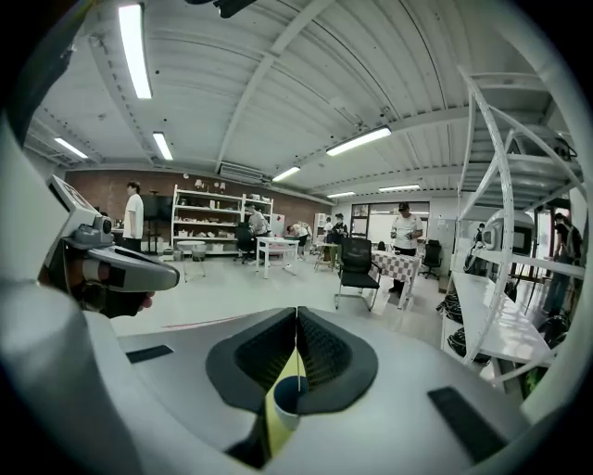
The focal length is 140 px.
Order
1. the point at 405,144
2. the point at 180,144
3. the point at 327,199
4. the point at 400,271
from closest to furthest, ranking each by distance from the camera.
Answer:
the point at 400,271
the point at 405,144
the point at 180,144
the point at 327,199

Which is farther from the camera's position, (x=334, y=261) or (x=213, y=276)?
(x=334, y=261)

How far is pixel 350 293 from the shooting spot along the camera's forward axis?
2.24 metres

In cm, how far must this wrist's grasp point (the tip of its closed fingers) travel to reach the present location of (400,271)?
219.1

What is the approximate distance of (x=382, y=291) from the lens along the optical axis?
229.3 centimetres

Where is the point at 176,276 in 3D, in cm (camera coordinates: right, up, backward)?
(-13.8, -4.3, -12.9)

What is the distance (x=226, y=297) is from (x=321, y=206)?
5252 mm

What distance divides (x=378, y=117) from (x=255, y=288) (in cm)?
333.3

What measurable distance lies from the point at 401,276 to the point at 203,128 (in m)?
4.19

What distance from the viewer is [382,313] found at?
1.61 meters

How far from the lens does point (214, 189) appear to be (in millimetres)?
3591

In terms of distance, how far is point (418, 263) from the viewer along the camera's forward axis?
1885 mm

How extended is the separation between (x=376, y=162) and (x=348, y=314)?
335.6 cm

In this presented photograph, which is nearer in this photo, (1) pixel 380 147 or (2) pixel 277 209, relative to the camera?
(1) pixel 380 147

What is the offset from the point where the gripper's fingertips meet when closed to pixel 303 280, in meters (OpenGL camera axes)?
(0.129, -0.781, -2.653)

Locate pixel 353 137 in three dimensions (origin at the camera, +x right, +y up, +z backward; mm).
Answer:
(862, 1558, -1800)

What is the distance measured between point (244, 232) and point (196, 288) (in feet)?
7.60

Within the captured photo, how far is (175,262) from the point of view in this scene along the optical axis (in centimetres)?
274.5

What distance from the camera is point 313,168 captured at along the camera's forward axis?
3.78m

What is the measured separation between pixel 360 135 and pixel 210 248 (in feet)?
14.37

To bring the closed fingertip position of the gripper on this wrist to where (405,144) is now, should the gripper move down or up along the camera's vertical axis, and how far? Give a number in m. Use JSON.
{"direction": "up", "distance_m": 1.855}

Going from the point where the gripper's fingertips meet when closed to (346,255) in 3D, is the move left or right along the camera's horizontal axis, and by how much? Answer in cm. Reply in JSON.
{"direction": "right", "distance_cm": 71.7}

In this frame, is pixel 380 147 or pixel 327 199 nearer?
pixel 380 147

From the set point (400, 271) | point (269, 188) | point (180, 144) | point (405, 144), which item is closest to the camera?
point (400, 271)

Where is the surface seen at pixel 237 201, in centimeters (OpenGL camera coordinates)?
(-189.4, 118.8, -418.3)

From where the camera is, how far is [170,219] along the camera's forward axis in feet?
10.23

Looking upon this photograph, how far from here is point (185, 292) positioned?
1.64 meters
